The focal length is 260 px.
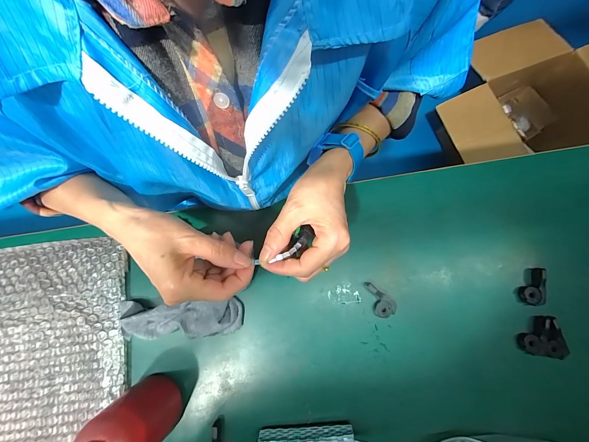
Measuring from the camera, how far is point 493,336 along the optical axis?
0.312 m

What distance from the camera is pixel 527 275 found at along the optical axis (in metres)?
0.329

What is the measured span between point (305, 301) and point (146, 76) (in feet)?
0.897

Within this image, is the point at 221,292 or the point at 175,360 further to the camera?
the point at 175,360

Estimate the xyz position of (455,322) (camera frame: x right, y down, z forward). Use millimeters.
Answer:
(194, 122, 316)

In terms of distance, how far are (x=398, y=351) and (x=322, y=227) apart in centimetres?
20.7

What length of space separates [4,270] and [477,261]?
593 millimetres

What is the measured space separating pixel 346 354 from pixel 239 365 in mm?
128

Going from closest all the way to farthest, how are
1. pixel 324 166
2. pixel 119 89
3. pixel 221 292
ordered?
pixel 119 89 → pixel 221 292 → pixel 324 166

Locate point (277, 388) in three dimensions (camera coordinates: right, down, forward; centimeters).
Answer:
(-2.0, 19.6, 30.7)

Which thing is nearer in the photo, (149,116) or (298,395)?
(149,116)

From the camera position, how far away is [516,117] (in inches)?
43.65

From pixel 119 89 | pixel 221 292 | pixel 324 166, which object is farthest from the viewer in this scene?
pixel 324 166

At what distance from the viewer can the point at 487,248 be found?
1.138 ft

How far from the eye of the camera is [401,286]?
0.329 m

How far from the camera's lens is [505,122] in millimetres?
885

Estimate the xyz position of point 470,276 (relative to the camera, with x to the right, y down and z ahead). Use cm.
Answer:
(22.0, 6.9, 32.8)

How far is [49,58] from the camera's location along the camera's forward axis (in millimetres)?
154

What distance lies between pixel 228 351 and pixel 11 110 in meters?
0.292

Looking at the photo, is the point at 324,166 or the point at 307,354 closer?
the point at 324,166

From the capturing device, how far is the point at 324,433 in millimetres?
283

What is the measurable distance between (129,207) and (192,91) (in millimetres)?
104

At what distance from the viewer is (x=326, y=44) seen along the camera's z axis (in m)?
0.162
